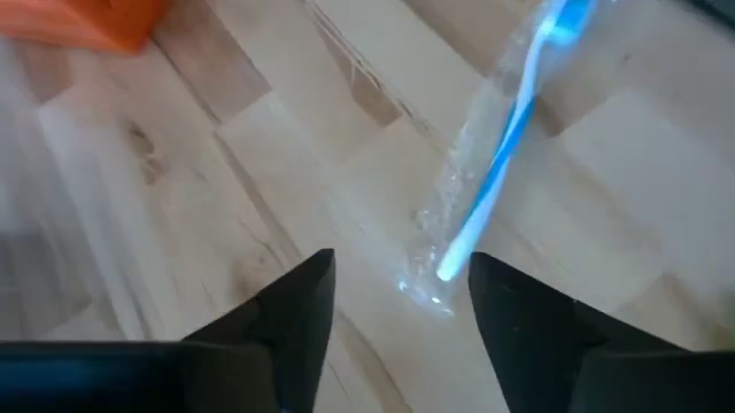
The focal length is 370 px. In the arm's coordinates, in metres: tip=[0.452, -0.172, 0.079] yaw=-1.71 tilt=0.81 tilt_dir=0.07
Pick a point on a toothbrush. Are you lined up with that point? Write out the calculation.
Toothbrush: pixel (563, 24)
Where the gripper would land if lowered straight down: (422, 308)
Error right in the image ≈ 0.079 m
Error up in the image ≈ 0.128 m
Image right, in the arm's axes = (cos(yaw), sin(yaw)) = (cos(-1.71), sin(-1.71)) = (-0.139, -0.990)
Image up, in the arm's axes = (-sin(yaw), cos(yaw)) = (0.990, -0.139)
Move = error right · image right + error up · image up = 0.079 · (-0.139, -0.990) + 0.128 · (0.990, -0.139) = (0.116, -0.096) m
Goal = tip + move = (0.452, -0.172) + (0.116, -0.096) = (0.568, -0.268) m
Distance to move = √(0.116² + (-0.096)²) = 0.151 m
Lined up (within 0.02 m)? 0.151 ≥ 0.02, so no
